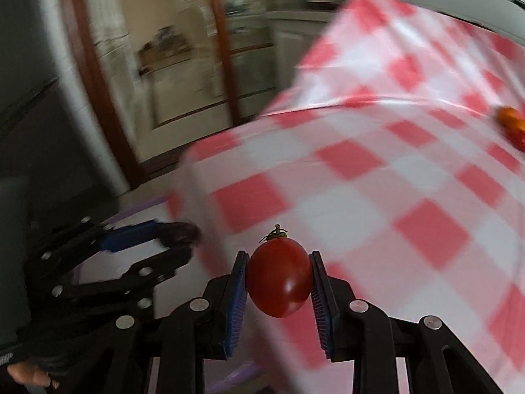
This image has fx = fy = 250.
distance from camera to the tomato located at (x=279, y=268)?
around 10.1 cm
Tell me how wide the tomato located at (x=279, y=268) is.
around 3.2 cm
